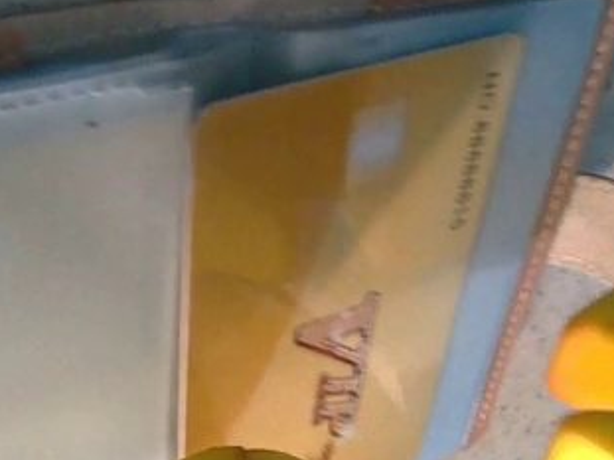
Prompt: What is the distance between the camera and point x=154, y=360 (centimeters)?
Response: about 8.7 centimeters

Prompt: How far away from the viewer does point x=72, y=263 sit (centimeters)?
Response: about 7.3 centimeters

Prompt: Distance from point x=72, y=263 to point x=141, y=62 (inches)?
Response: about 0.8 inches

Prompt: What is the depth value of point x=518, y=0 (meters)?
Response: about 0.107 meters

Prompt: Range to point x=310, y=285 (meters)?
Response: about 0.101 meters

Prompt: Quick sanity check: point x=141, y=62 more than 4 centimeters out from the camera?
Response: yes

